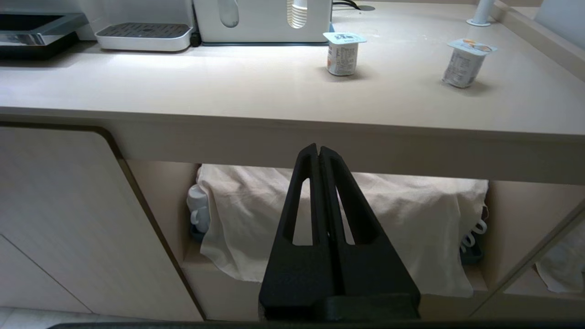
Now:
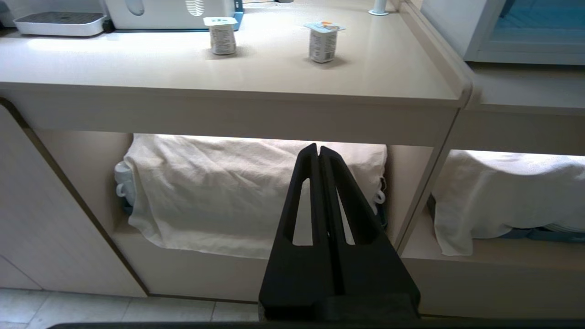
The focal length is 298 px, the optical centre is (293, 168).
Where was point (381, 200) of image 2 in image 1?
[482, 230]
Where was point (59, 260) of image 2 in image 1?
[118, 288]
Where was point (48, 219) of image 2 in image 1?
[118, 250]
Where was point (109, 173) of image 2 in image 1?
[181, 199]
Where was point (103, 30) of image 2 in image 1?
[190, 44]
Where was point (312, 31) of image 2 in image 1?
[460, 52]
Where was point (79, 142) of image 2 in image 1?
[160, 168]
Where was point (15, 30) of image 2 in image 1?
[94, 44]
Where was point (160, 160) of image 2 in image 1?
[236, 184]
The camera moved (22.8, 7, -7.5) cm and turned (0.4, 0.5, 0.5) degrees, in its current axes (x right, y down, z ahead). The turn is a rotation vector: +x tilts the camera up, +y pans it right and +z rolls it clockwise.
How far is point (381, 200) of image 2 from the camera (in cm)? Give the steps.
Same point in image 1: (482, 230)
Lens distortion: small
Corrected for the turn = (482, 230) rotated by (-0.4, -0.5, -0.5) degrees = (479, 230)
Shift in x = 479 - 381 = 98 px
Pixels from centre = 479 - 293 = 186 px
Depth = (focal length * move right - pixels from centre * move ahead) / shift = (298 * 22.8 - 186 * (-7.5)) / 98 = (6794.4 - (-1395)) / 98 = 8189.4 / 98 = 83.6 cm
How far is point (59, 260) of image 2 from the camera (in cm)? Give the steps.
Same point in image 1: (118, 288)
Lens distortion: small
Corrected for the turn = (118, 288) rotated by (-0.4, -0.5, -0.5) degrees = (115, 293)
Shift in x = 115 - 59 = 56 px
Pixels from centre = 115 - 293 = -178 px
Depth = (focal length * move right - pixels from centre * move ahead) / shift = (298 * 22.8 - (-178) * (-7.5)) / 56 = (6794.4 - 1335) / 56 = 5459.4 / 56 = 97.5 cm
